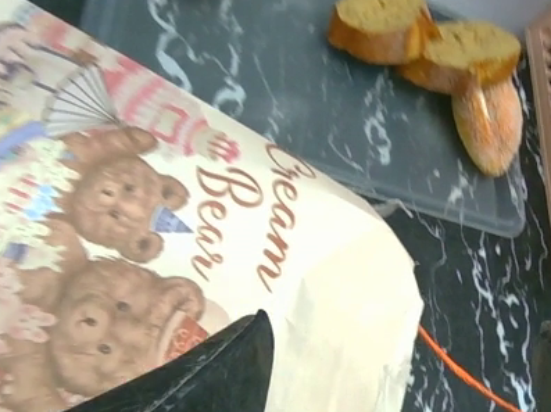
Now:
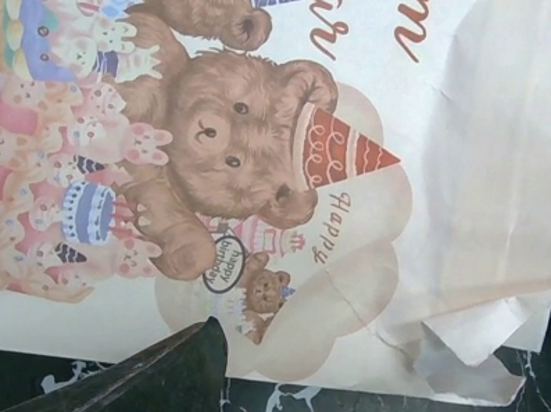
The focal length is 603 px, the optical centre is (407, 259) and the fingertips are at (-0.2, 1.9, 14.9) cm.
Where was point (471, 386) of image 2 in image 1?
out of view
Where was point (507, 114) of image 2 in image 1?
[334, 342]
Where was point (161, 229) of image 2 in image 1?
[23, 399]
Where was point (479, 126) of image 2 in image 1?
[312, 349]
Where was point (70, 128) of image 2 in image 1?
out of view
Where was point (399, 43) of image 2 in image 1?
[259, 277]
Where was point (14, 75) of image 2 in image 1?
out of view
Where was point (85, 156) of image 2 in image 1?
out of view
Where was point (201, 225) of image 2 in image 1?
[61, 400]
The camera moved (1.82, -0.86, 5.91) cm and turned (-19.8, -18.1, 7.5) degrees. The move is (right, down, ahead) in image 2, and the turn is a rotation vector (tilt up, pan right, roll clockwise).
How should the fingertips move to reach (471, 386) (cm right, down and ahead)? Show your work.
Match in image 1: out of view, so can't triangulate
Estimated depth ≈ 23.6 cm
Right of the camera = (x − centre x) × depth ÷ focal length = (471 − 407) × 23.6 ÷ 603 = 2.5 cm
Down from the camera = (y − centre y) × depth ÷ focal length = (386 − 259) × 23.6 ÷ 603 = 5.0 cm
From the fingertips = (right, down, depth) − fingertips = (2.5, 5.0, 23.6) − (-0.2, 1.9, 14.9) = (2.7, 3.1, 8.7) cm
Between the fingers? no
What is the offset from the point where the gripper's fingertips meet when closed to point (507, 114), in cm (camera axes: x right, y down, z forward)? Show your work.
Match in image 1: (334, 342)
Lens distortion: small
Corrected for the turn = (334, 342) rotated by (19.8, 18.1, -7.5) degrees = (526, 126)
Disparity in x = 526 − 507 = 19 px
Pixels from centre = 526 − 407 = 119 px
Depth = (focal length × move right − pixels from centre × move ahead) ÷ disparity = (603 × 1.82 − 119 × 5.91) ÷ 19 = (1097.46 − 703.29) ÷ 19 = 394.17 ÷ 19 = 20.7 cm
Right of the camera = (x − centre x) × depth ÷ focal length = (507 − 407) × 20.7 ÷ 603 = 3.4 cm
Down from the camera = (y − centre y) × depth ÷ focal length = (114 − 259) × 20.7 ÷ 603 = -5.0 cm
From the fingertips = (right, down, depth) − fingertips = (3.4, -5.0, 20.7) − (-0.2, 1.9, 14.9) = (3.6, -6.9, 5.8) cm
Between the fingers? no
